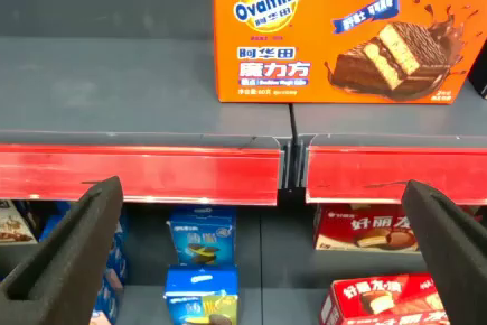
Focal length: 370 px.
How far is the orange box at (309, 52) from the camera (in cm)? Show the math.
Physical size ≈ 18.2 cm
Edges: (215, 52), (478, 52)
Apparent size = 478 - 215 = 263 px
Depth = focal length * physical size / apparent size = 370 * 18.2 / 263 = 25.6 cm
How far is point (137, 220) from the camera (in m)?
0.72
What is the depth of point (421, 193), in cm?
11.2
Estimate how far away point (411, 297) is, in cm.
50.7
